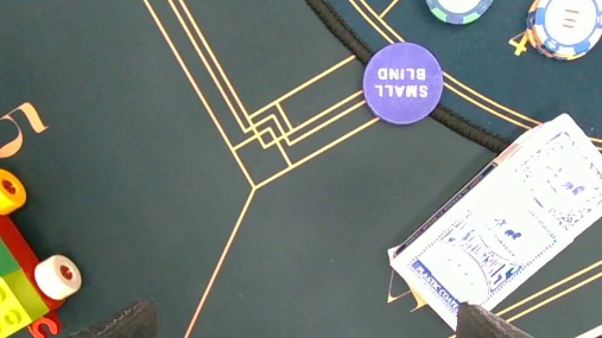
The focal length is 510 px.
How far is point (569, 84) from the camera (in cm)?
30.4
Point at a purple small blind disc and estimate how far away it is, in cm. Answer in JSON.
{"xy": [404, 83], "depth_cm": 30.1}
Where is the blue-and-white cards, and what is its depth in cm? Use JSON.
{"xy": [511, 224], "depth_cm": 30.3}
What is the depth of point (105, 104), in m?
0.32
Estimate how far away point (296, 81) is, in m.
0.31
